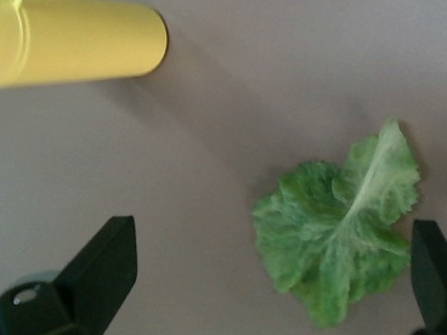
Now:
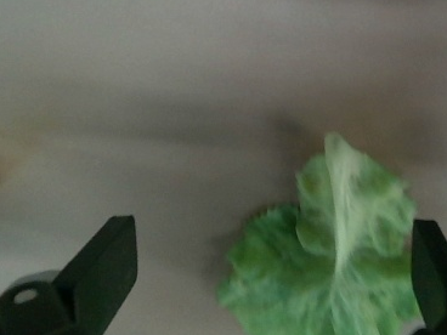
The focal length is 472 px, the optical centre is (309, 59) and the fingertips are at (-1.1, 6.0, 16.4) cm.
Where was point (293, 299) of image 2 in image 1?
[307, 225]
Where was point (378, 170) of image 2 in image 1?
[407, 155]
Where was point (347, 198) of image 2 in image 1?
[380, 161]
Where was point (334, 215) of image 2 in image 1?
[364, 176]
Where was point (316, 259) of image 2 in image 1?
[334, 205]
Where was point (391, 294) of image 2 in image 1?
[370, 262]
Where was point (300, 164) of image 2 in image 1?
[356, 139]
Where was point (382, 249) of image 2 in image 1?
[382, 216]
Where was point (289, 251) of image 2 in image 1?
[318, 196]
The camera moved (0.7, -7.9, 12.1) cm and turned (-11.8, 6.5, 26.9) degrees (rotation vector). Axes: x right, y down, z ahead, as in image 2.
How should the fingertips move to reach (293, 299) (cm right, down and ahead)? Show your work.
Same point in image 1: (307, 225)
Lens distortion: small
Corrected for the turn = (307, 225) rotated by (11.8, -6.5, -26.9) degrees = (306, 121)
Shift in y = 121 − 299 = -178 px
Pixels from centre = 121 − 59 = 62 px
Depth = (focal length × move down − pixels from centre × move ahead) / shift = (472 × (-7.9) − 62 × 12.1) / (-178) = (-3728.8 − 750.2) / (-178) = -4479 / (-178) = 25.2 cm
Right of the camera = (x − centre x) × depth / focal length = (293 − 309) × 25.2 / 472 = -0.9 cm
Down from the camera = (y − centre y) × depth / focal length = (299 − 59) × 25.2 / 472 = 12.8 cm
Offset = (right, down, depth) − fingertips = (-0.9, 12.8, 25.2) − (-1.1, 6.0, 16.4) = (0.2, 6.8, 8.8) cm
Between the fingers? no
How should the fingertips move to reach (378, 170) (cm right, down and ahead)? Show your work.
Same point in image 1: (407, 155)
Lens distortion: small
Corrected for the turn = (407, 155) rotated by (11.8, -6.5, -26.9) degrees = (363, 18)
Shift in y = 18 − 170 = -152 px
Pixels from centre = 18 − 59 = -41 px
Depth = (focal length × move down − pixels from centre × move ahead) / shift = (472 × (-7.9) − (-41) × 12.1) / (-152) = (-3728.8 − (-496.1)) / (-152) = -3232.7 / (-152) = 21.3 cm
Right of the camera = (x − centre x) × depth / focal length = (378 − 309) × 21.3 / 472 = 3.1 cm
Down from the camera = (y − centre y) × depth / focal length = (170 − 59) × 21.3 / 472 = 5.0 cm
Offset = (right, down, depth) − fingertips = (3.1, 5.0, 21.3) − (-1.1, 6.0, 16.4) = (4.2, -1.0, 4.9) cm
Between the fingers? no
